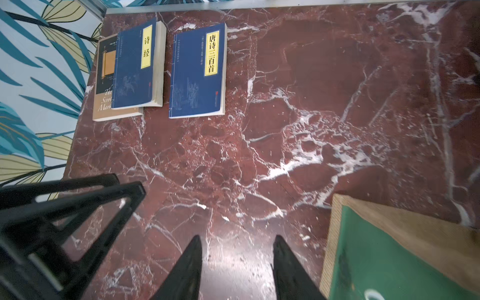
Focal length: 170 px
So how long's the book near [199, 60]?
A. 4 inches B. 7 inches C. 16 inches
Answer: B
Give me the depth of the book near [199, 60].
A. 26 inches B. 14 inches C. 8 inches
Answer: B
